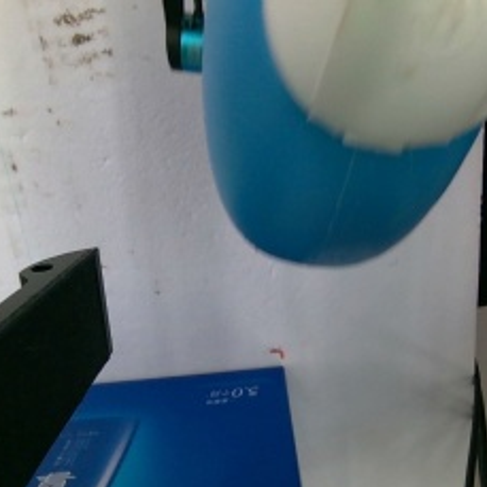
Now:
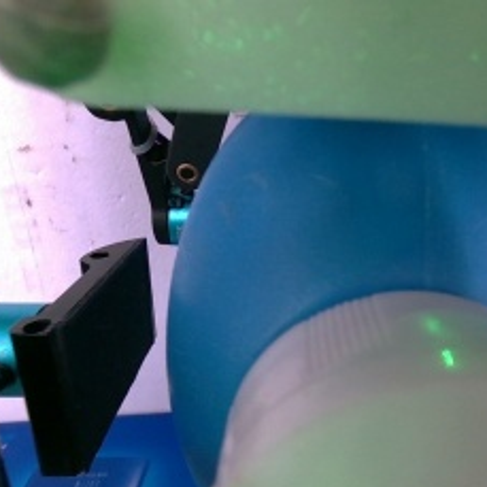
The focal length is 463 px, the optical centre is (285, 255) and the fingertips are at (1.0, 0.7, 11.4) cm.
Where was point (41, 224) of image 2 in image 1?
[27, 189]
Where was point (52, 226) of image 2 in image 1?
[37, 191]
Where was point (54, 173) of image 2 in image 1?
[38, 137]
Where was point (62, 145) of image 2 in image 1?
[46, 109]
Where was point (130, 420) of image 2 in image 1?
[116, 387]
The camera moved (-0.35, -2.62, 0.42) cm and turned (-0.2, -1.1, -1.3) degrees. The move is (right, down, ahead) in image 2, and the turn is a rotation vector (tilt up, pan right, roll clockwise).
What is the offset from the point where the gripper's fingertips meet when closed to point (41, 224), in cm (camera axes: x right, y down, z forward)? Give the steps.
Same point in image 1: (27, 189)
Lens distortion: small
With the camera's turn undone = (27, 189) rotated by (0.2, 1.1, 1.3) degrees = (40, 182)
Parallax in y = 182 - 224 = -42 px
Pixels from centre = 182 - 255 = -73 px
Depth = (focal length * move down - pixels from centre * move ahead) / parallax = (463 * (-2.62) - (-73) * 0.42) / (-42) = (-1213.06 - (-30.66)) / (-42) = -1182.4 / (-42) = 28.2 cm
Right of the camera = (x - centre x) * depth / focal length = (41 - 285) * 28.2 / 463 = -14.9 cm
Down from the camera = (y - centre y) * depth / focal length = (224 - 255) * 28.2 / 463 = -1.9 cm
From the fingertips = (right, down, depth) - fingertips = (-14.9, -1.9, 28.2) - (1.0, 0.7, 11.4) = (-15.9, -2.6, 16.8) cm
Is that point where the fingertips would close? no
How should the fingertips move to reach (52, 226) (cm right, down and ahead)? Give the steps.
Same point in image 1: (37, 191)
Lens distortion: small
With the camera's turn undone = (37, 191) rotated by (0.2, 1.1, 1.3) degrees = (50, 185)
Parallax in y = 185 - 226 = -41 px
Pixels from centre = 185 - 255 = -70 px
Depth = (focal length * move down - pixels from centre * move ahead) / parallax = (463 * (-2.62) - (-70) * 0.42) / (-41) = (-1213.06 - (-29.4)) / (-41) = -1183.66 / (-41) = 28.9 cm
Right of the camera = (x - centre x) * depth / focal length = (52 - 285) * 28.9 / 463 = -14.5 cm
Down from the camera = (y - centre y) * depth / focal length = (226 - 255) * 28.9 / 463 = -1.8 cm
From the fingertips = (right, down, depth) - fingertips = (-14.5, -1.8, 28.9) - (1.0, 0.7, 11.4) = (-15.5, -2.5, 17.5) cm
Is that point where the fingertips would close? no
